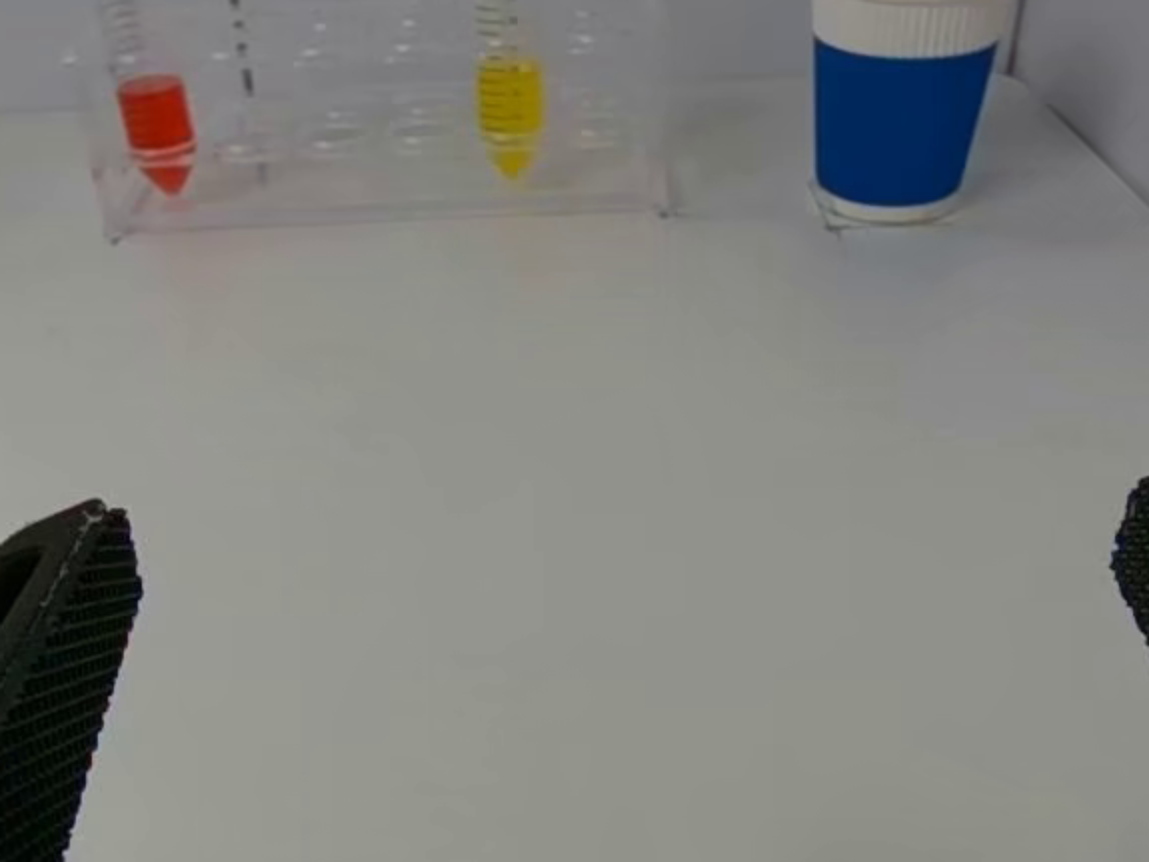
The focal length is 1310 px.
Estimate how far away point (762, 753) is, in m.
0.295
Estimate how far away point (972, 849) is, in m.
0.271
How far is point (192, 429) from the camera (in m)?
0.418
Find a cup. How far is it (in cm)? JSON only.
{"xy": [912, 1], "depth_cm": 46.1}
